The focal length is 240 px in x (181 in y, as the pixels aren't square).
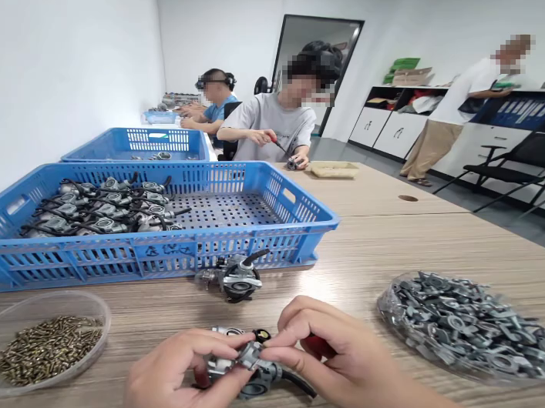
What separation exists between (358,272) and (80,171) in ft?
2.42

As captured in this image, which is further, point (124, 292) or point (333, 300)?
point (333, 300)

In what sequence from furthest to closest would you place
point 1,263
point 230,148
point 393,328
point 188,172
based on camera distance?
point 230,148 → point 188,172 → point 393,328 → point 1,263

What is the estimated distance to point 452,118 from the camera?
2.94 meters

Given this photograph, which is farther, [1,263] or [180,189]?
[180,189]

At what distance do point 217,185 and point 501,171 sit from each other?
3.53 metres

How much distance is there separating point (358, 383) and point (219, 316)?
22.0cm

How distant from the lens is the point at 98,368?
0.742 feet

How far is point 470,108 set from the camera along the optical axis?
290.8 centimetres

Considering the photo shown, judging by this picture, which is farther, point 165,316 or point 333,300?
point 333,300

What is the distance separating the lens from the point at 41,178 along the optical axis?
49.7 centimetres

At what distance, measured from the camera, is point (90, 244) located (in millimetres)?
299

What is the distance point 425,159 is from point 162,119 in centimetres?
295.9

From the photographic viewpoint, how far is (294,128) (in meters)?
1.49

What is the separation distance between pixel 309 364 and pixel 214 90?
1.94m

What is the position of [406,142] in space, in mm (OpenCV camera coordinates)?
(1990, -1213, 4530)

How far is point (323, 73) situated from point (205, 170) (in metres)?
0.77

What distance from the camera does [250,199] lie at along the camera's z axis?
748 mm

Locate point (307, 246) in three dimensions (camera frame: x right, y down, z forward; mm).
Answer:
(62, 105, 463)

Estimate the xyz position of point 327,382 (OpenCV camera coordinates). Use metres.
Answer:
(0.044, 0.182, 0.178)

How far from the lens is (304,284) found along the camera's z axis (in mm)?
452

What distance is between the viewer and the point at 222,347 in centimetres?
17.5

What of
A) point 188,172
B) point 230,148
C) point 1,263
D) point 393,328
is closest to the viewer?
point 1,263
